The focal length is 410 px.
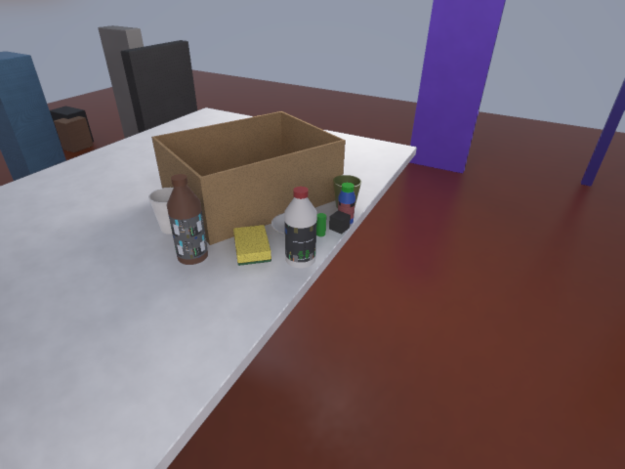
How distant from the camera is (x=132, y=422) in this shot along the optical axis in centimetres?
57.2

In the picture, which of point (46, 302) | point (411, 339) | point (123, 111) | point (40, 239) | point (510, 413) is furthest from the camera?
point (123, 111)

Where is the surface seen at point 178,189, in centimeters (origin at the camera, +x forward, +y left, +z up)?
(79.8, 26.4, 8.9)

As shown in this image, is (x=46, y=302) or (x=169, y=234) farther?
(x=169, y=234)

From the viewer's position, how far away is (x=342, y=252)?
2415 millimetres

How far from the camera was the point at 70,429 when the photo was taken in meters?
0.562

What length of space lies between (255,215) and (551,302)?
1.799 metres

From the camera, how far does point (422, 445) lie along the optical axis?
4.744 ft

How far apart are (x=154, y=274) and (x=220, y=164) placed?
1.491 ft

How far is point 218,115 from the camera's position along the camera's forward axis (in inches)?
68.73

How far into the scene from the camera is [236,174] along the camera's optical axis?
89.4 cm

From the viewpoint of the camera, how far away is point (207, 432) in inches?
57.88

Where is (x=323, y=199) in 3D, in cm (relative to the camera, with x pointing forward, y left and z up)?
(110.0, -3.0, 9.4)

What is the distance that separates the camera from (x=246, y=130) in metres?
1.196

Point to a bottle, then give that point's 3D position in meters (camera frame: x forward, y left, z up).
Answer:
(347, 199), at (0.984, -0.084, 0.084)

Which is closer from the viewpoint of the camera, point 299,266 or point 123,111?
point 299,266

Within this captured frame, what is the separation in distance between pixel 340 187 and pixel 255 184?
227 mm

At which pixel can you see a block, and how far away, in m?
(339, 222), 0.974 m

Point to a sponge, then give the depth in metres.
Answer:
[252, 245], 0.891 metres

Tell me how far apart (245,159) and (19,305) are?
69.2 centimetres
